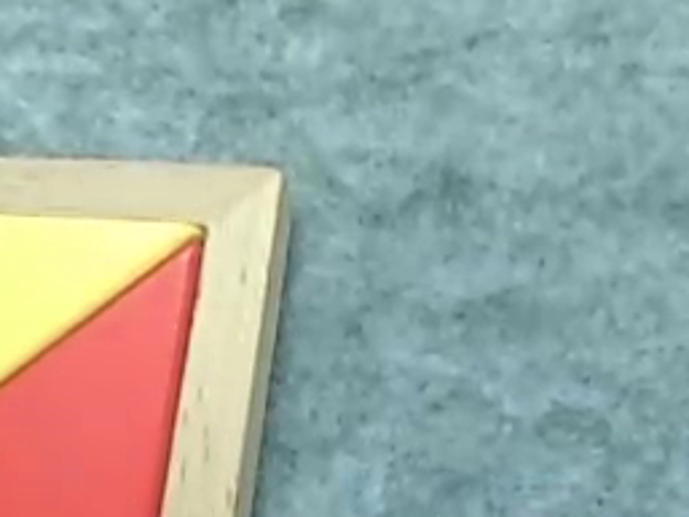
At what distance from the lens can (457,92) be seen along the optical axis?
184mm

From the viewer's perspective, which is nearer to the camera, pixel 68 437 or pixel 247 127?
pixel 68 437

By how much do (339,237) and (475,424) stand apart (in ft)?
0.11

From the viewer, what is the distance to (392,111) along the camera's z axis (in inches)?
7.24

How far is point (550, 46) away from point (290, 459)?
0.07 metres

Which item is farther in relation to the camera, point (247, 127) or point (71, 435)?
point (247, 127)

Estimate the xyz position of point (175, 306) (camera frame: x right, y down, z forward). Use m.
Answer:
(-0.023, 0.007, 0.165)

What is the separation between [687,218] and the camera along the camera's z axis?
0.17 metres

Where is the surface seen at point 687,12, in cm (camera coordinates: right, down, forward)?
(5.2, -3.7, 18.5)

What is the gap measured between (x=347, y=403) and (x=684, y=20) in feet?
0.26

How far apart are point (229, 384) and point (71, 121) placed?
0.06 metres

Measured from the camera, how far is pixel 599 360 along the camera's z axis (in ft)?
0.54

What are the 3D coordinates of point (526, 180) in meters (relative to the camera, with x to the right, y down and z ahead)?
(0.026, -0.011, 0.176)

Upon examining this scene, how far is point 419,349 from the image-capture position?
167 mm

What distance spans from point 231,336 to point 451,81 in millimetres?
53

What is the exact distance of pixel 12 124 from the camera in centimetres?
19.2

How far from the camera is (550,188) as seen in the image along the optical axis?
6.89 inches

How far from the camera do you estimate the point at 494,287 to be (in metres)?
0.17

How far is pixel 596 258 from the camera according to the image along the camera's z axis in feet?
0.56

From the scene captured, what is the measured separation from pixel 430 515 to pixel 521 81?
6.8 centimetres
